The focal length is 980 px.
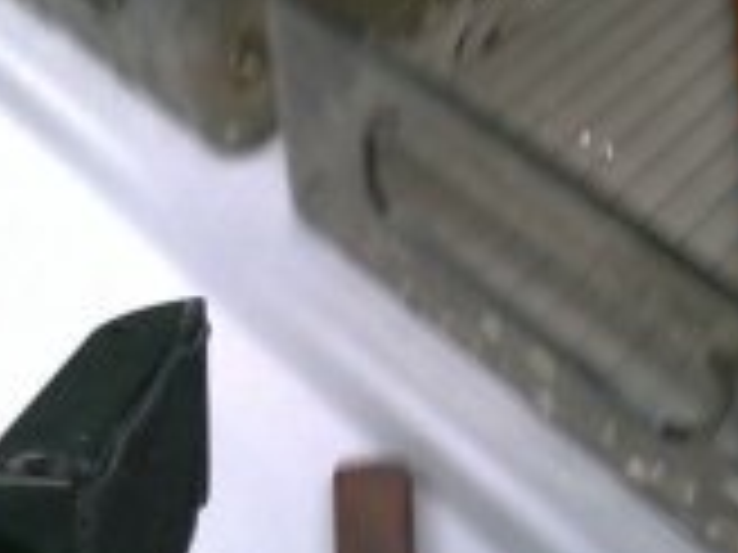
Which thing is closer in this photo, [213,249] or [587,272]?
[587,272]

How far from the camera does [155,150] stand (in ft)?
0.871

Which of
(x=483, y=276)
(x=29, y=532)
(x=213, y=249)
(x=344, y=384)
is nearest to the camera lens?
(x=29, y=532)

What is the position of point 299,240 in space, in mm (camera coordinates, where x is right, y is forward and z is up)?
(-17, 247, 9)

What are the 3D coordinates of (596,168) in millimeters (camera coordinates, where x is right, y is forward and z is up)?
(60, 256, 28)

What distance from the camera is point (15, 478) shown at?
0.218 feet

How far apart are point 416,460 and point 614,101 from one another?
12.0 cm

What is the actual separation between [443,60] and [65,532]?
0.723 ft

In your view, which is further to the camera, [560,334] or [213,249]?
[213,249]

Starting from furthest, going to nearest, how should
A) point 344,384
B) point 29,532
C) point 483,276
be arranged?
point 344,384 > point 483,276 > point 29,532

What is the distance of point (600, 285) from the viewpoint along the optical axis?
0.167 m

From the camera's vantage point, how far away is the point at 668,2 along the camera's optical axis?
0.958 feet

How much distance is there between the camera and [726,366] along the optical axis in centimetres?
15.5

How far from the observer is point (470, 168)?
0.175 metres

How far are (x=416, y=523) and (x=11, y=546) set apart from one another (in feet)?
0.477

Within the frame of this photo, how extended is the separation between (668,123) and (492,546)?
12.8 cm

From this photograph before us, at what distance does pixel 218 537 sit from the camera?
0.670ft

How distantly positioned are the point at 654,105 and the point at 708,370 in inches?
5.05

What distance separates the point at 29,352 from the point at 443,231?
0.343ft

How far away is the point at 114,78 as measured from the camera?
282 millimetres

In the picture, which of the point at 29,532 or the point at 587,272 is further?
the point at 587,272

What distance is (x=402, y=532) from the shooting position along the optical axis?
19.8 cm

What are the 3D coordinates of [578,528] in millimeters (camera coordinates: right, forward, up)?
(44, 203, -53)
